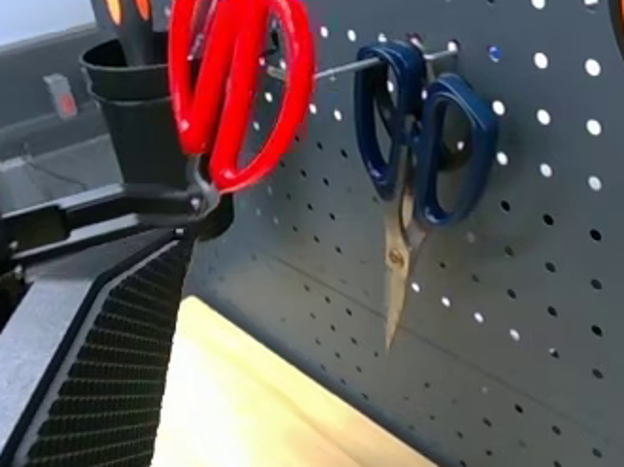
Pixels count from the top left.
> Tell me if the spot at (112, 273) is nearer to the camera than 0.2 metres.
Yes.
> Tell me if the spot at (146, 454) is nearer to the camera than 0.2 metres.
Yes.
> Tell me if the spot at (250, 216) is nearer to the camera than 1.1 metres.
Yes.
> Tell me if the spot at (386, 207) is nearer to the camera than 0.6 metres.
Yes.
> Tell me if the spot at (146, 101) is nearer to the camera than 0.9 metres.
Yes.
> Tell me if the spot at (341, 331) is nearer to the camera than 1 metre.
Yes.
